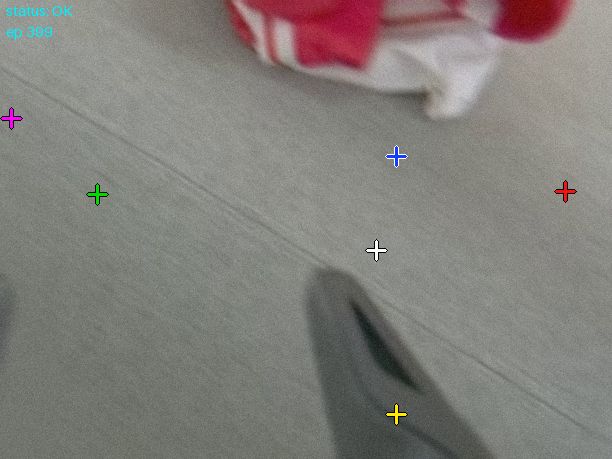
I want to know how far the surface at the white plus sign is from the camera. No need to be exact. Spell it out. Thirty-one centimetres
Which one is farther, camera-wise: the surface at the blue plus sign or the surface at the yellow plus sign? The surface at the blue plus sign
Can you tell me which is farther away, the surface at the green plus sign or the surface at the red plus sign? The surface at the red plus sign
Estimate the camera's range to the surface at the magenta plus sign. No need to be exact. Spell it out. Thirty-one centimetres
